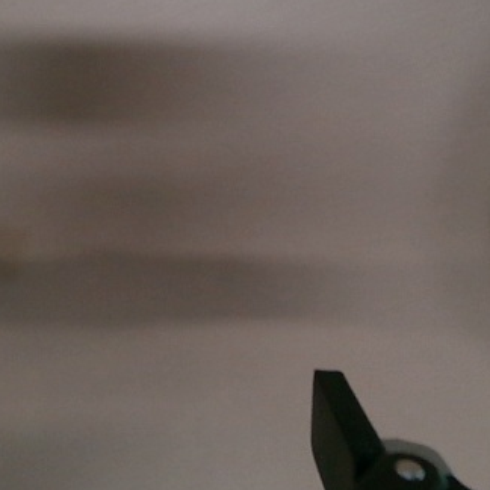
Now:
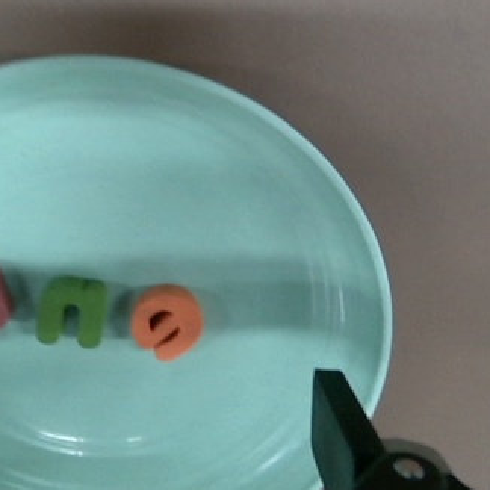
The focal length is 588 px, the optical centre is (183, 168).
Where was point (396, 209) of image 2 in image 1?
out of view
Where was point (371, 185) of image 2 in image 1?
out of view
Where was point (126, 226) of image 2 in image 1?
out of view
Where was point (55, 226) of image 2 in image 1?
out of view
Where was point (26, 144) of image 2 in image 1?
out of view
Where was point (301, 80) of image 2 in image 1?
out of view
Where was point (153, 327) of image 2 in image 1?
out of view
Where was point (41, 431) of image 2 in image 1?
out of view
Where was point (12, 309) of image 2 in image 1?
out of view
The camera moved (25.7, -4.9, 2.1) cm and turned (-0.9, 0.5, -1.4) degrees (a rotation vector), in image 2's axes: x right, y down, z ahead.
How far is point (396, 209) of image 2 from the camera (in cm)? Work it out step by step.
Same point in image 1: out of view, so can't triangulate
Estimated depth: about 21.1 cm
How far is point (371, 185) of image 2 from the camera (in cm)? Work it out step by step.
Same point in image 1: out of view, so can't triangulate
Estimated depth: about 20.8 cm
